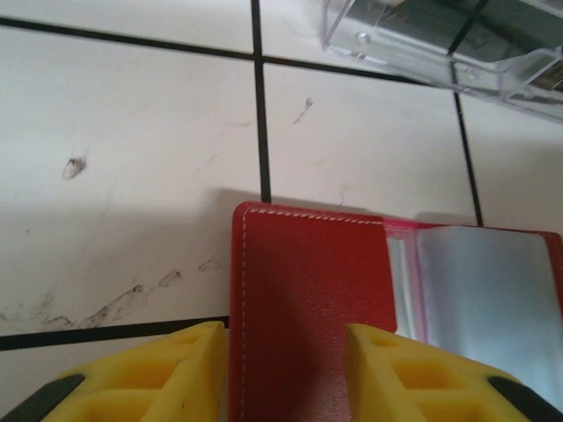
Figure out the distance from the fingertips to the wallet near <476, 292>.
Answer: 8.9 cm
